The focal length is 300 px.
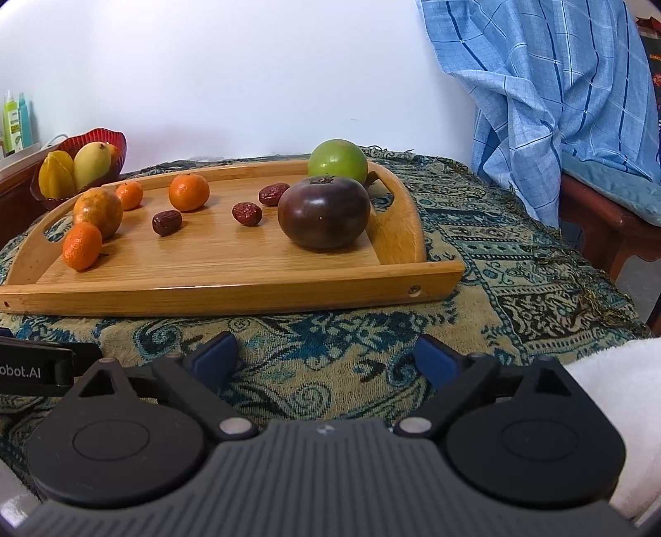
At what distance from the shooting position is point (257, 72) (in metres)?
0.555

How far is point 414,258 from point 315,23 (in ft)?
1.987

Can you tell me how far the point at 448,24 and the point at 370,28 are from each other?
171mm

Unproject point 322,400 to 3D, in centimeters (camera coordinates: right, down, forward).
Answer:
(-0.2, 6.2, 13.1)

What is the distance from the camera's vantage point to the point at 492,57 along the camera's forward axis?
0.464 m

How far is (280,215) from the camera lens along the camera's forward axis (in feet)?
0.701

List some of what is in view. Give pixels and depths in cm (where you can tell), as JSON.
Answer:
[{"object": "green fruit", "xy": [338, 161], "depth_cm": 26.8}, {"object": "wooden tray", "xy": [207, 269]}, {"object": "blue cloth", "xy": [550, 91], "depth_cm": 45.4}, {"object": "red bowl", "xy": [120, 141], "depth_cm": 46.1}, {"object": "dark purple fruit", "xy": [323, 213], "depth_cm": 19.5}]

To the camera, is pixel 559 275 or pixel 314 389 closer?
pixel 314 389

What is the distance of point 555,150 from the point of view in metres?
0.384

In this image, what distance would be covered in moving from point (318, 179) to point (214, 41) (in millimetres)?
560

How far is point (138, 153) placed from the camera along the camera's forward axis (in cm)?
61.1

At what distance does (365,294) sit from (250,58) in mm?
611

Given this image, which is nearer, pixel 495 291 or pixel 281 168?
pixel 495 291

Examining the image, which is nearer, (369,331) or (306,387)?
(306,387)

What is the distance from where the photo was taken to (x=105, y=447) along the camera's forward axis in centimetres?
4.0

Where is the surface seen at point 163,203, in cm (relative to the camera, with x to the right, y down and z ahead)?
(-18.3, -6.6, 30.7)

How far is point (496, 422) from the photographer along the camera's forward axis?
0.172 feet

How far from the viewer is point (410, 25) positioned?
0.511 meters
